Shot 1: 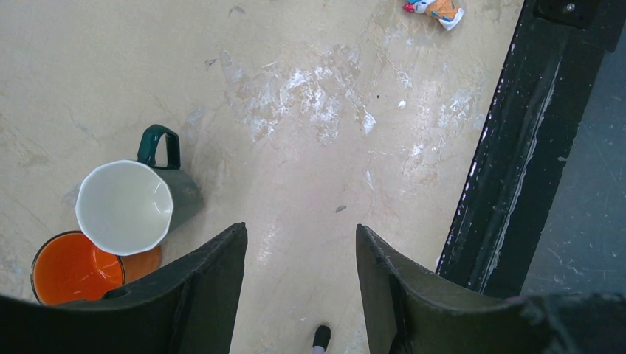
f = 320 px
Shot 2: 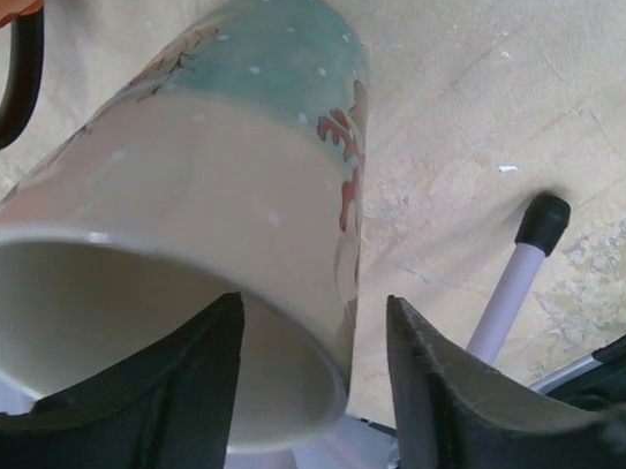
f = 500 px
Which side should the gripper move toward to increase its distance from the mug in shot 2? Right.
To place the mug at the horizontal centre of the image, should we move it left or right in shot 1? Right.
